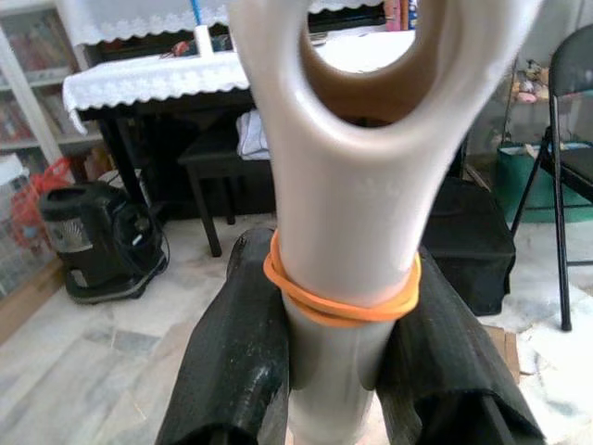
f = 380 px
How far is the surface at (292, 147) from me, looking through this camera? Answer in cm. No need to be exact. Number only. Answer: 6
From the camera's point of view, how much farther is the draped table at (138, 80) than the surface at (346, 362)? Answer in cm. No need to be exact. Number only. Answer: 116
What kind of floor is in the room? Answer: The floor is pale and shiny, with a grey marbled pattern.
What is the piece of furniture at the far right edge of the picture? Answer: A black folding chair
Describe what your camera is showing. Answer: A white plastic object with a hole near its top and an orange rubber band around it is held up close between dark gripper fingers, with a room of furniture behind it.
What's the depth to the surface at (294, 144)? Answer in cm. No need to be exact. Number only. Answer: 6
